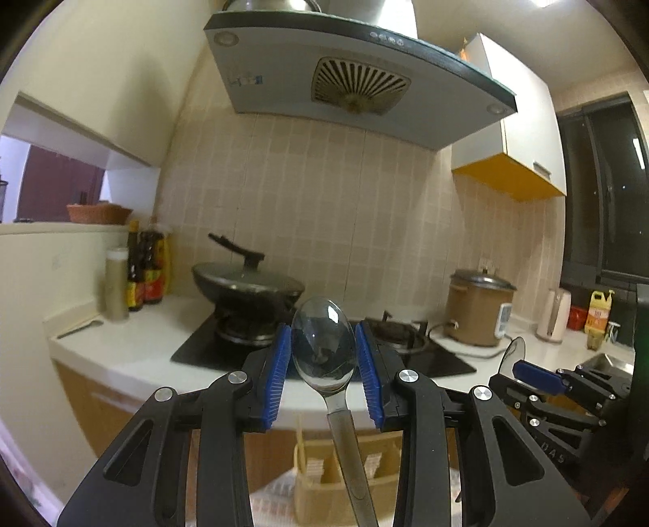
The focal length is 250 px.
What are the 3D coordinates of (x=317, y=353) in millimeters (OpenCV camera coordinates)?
(-3, 44, 124)

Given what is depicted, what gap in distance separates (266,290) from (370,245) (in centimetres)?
57.0

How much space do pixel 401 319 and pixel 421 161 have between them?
69.6 cm

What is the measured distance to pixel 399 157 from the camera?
0.951 metres

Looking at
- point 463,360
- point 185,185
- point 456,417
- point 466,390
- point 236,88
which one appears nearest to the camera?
point 456,417

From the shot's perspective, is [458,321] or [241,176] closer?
[458,321]

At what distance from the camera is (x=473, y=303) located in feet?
2.409

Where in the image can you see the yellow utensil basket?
[318,500]

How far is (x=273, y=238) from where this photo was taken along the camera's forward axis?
3.024 ft

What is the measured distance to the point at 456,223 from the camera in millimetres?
1022

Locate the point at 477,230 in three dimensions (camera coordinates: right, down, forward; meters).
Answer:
(0.749, -0.185, 1.044)

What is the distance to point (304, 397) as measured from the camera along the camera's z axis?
398 mm

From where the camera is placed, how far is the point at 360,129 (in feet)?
3.000

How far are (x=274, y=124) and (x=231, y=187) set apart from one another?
0.306 metres

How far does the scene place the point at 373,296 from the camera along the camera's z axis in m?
1.002

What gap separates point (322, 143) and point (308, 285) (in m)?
0.564

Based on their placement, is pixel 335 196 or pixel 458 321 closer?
pixel 458 321

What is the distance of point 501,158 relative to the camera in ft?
2.262
